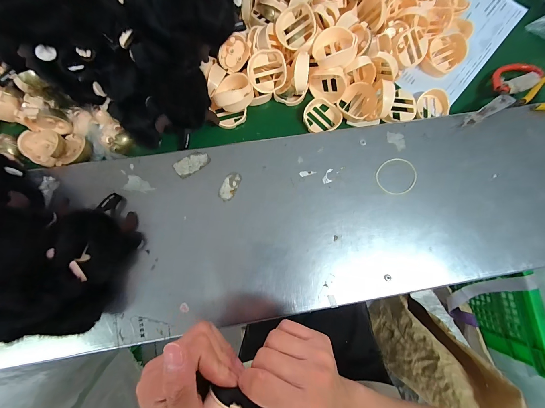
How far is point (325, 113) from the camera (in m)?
0.369
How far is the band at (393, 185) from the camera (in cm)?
34.2
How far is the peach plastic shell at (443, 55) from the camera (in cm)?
40.0
